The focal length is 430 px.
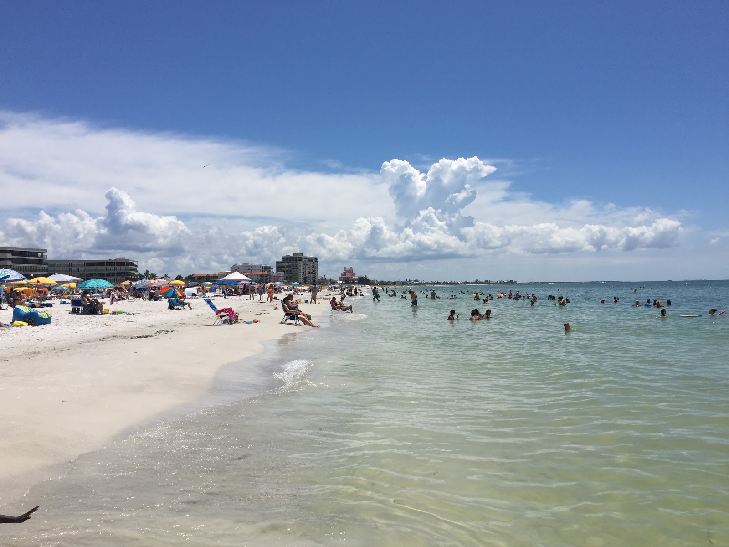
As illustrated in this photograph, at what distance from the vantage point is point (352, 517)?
3664 mm

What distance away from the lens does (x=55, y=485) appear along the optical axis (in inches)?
155

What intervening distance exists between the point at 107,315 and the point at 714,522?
2595 cm

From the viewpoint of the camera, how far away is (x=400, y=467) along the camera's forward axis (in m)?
4.73

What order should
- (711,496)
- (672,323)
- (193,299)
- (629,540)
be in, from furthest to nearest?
1. (193,299)
2. (672,323)
3. (711,496)
4. (629,540)

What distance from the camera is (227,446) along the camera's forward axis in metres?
5.21

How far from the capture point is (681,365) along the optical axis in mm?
10523

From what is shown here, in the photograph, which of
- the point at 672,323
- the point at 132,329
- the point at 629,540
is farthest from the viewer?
the point at 672,323

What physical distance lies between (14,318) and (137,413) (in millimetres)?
15065

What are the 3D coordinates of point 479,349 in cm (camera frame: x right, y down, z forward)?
(371, 245, 1386)

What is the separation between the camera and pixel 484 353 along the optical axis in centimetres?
1289

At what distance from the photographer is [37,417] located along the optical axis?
5316 mm

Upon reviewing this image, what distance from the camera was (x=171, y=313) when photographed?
25.7 m

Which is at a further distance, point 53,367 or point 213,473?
point 53,367

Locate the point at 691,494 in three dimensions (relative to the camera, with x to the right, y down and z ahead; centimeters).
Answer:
(315, 213, 412)

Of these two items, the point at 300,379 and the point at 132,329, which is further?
the point at 132,329

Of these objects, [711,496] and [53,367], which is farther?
[53,367]

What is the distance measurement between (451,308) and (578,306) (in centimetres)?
1206

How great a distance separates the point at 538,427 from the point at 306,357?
24.6ft

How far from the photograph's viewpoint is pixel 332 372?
9.98 metres

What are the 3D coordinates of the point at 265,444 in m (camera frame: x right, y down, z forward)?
(-1.22, 2.12, 5.31)

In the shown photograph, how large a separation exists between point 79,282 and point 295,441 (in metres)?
45.0

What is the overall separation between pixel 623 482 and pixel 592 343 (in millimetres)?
11715
